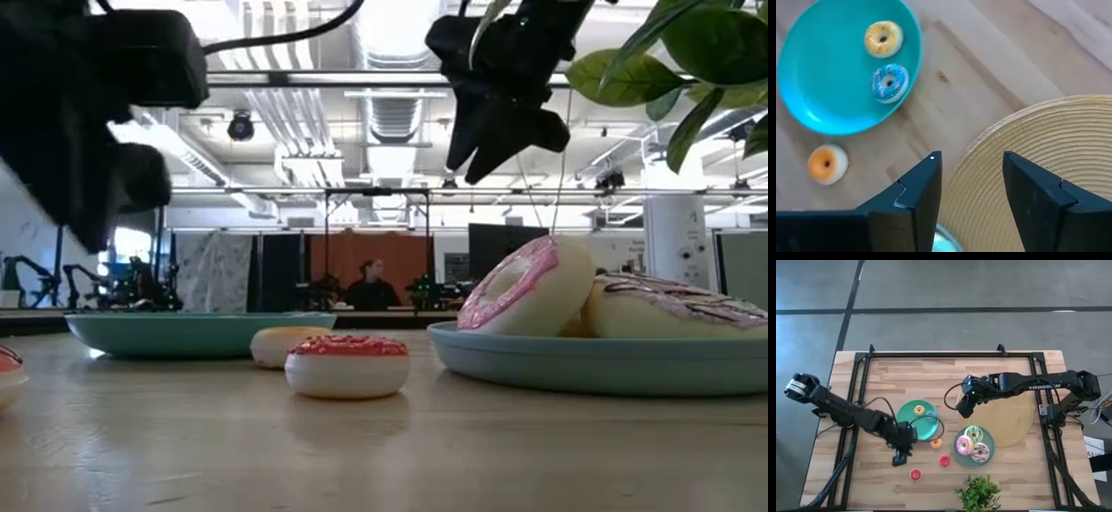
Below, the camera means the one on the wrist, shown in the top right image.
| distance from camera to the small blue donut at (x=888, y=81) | 10.9 in |
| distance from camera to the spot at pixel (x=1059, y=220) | 2.4 in |
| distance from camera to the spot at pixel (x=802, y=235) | 1.4 in |
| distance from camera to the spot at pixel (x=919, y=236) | 2.5 in |
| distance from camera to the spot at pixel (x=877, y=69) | 11.9 in |
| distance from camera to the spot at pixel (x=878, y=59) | 12.0 in |
